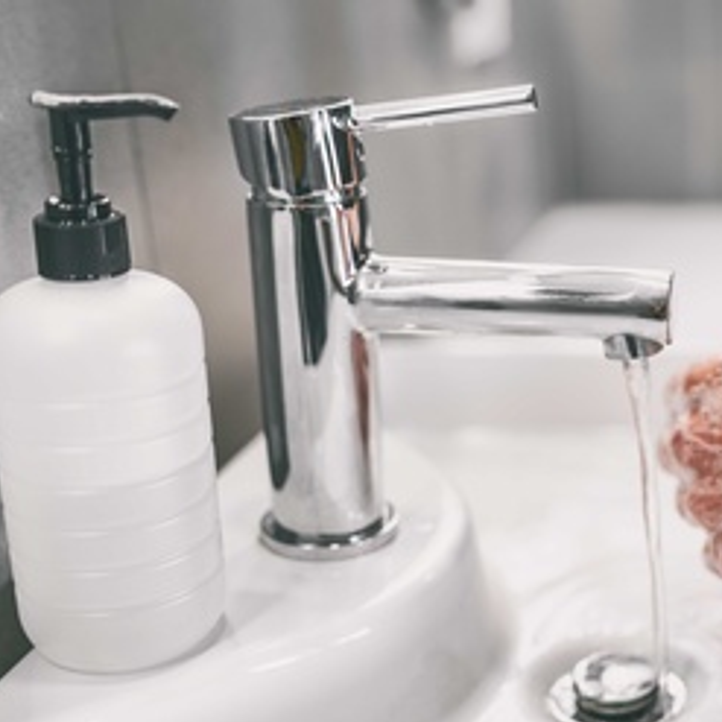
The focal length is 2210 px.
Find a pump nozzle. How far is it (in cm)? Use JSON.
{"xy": [77, 203], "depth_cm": 70.6}
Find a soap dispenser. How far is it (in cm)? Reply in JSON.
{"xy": [103, 431], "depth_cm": 71.1}
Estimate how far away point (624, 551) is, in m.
0.96
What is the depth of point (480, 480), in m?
1.03
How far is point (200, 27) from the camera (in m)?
0.89
